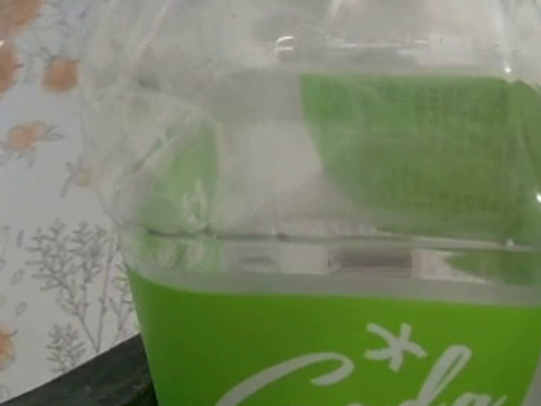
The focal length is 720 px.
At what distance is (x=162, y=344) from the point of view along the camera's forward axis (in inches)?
2.85

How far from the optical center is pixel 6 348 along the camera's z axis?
366mm

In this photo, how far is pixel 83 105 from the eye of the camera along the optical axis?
0.385 meters

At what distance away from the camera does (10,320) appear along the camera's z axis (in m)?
0.369

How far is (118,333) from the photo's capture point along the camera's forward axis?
35.6cm

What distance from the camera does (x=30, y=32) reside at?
1.318 feet

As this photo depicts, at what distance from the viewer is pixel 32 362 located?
36.2 cm

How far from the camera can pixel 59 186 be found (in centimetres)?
37.8
